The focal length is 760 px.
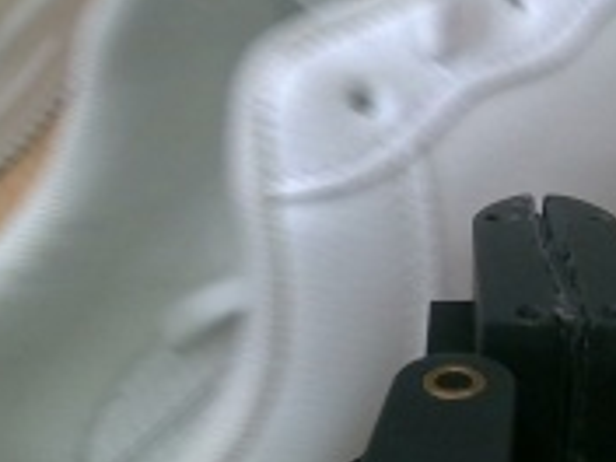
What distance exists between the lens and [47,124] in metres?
0.304

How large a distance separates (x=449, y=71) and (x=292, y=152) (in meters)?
0.022

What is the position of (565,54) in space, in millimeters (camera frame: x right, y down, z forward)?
(33, -23, 94)

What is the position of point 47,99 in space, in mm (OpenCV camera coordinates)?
(-90, -47, 298)

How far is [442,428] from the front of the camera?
0.064 metres

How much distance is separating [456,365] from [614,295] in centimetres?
1.9

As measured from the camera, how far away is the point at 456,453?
6.1 cm

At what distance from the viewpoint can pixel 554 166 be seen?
0.102 meters

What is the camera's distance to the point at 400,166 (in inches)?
3.66

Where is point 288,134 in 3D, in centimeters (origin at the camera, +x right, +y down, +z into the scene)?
(-0.2, -1.1, 9.2)

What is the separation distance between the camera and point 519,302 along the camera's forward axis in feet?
0.252

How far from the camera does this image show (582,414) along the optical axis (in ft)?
0.241

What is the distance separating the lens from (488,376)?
0.071 metres

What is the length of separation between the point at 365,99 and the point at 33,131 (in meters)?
0.234

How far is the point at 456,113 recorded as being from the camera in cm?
9.3
